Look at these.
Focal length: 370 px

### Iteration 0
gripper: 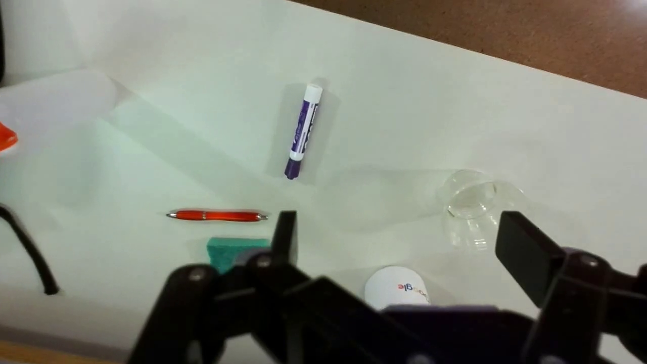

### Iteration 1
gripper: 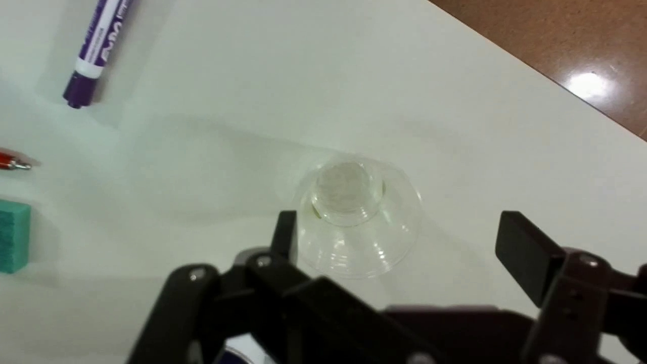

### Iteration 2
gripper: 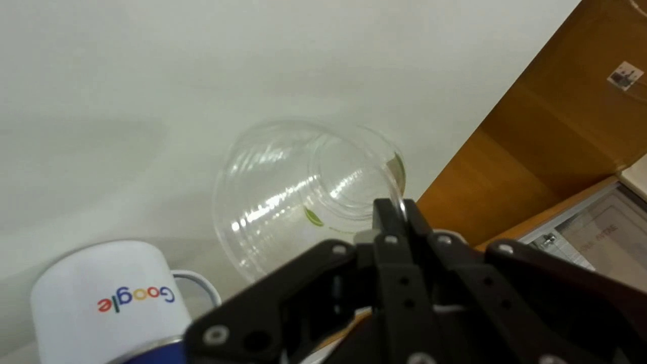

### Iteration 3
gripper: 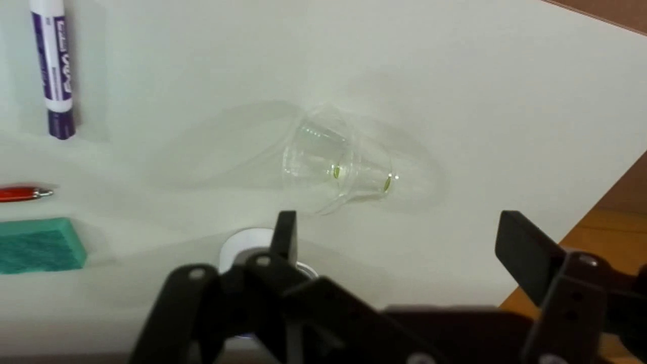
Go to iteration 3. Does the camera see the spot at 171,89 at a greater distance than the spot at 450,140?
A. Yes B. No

B

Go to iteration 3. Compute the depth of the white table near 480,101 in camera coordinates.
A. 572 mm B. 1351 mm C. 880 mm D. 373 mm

D

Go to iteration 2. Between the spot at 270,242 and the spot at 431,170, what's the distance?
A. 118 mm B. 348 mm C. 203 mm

B

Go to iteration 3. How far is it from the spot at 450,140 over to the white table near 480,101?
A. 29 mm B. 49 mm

B

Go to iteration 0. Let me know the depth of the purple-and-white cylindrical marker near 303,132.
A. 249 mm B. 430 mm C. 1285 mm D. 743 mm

B

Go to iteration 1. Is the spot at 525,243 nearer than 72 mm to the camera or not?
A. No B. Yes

A

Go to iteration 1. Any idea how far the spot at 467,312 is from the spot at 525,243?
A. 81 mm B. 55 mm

B

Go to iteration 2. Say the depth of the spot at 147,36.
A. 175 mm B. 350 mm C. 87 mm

A

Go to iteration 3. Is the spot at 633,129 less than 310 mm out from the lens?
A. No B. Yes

A

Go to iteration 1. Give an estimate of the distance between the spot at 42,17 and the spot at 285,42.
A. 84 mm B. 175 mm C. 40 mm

B

